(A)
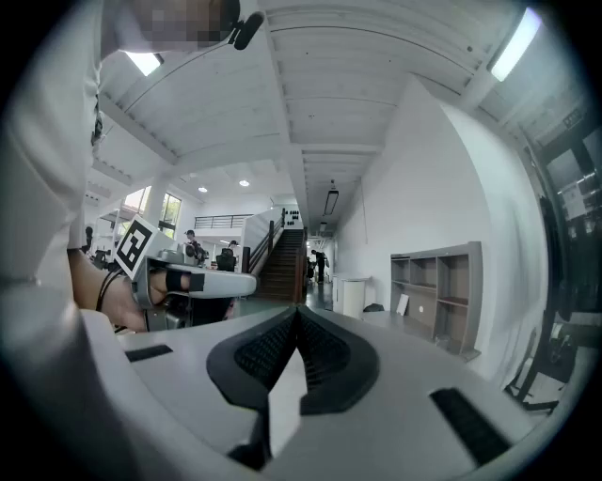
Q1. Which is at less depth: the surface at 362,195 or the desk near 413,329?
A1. desk near 413,329

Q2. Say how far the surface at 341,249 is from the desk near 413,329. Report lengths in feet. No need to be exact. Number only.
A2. 13

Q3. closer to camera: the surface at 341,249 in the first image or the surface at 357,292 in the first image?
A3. surface at 357,292 in the first image

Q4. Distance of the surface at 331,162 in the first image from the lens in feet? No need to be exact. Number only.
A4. 8

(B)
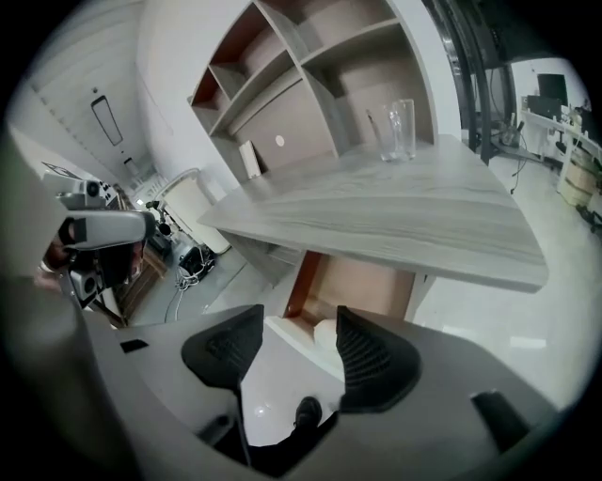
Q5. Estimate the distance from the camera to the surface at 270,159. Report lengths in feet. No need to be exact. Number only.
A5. 2

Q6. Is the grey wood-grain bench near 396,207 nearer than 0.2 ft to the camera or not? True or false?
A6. false

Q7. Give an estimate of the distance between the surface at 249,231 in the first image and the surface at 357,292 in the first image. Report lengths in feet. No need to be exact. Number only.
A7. 11

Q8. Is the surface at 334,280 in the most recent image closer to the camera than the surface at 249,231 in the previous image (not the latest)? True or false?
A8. true

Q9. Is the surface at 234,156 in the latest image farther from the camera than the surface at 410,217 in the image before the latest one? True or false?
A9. false

